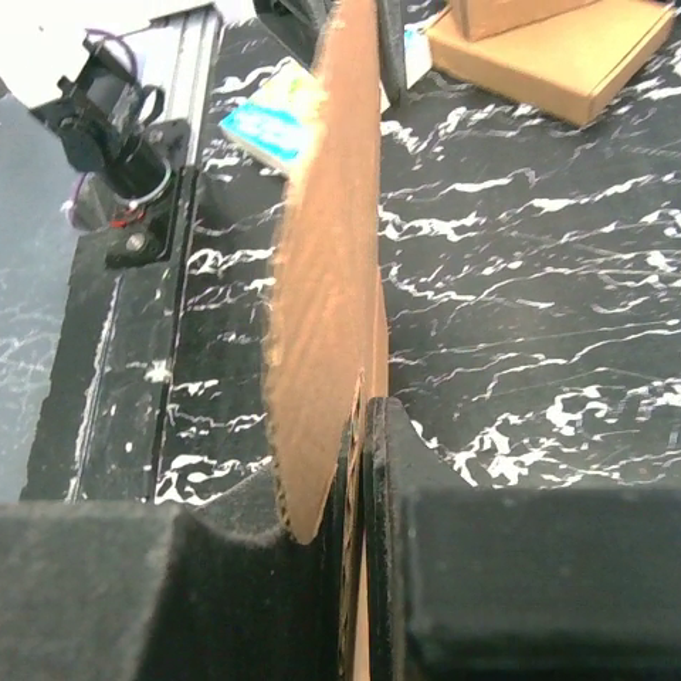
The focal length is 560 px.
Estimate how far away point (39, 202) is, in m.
0.64
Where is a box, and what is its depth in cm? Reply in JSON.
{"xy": [565, 64], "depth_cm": 50.8}
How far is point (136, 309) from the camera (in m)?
0.53
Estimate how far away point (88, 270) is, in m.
0.57
